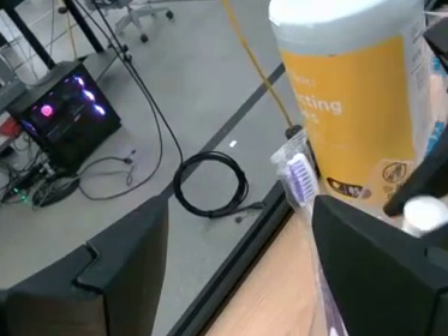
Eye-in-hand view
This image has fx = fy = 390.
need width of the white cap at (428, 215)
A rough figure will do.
2 cm

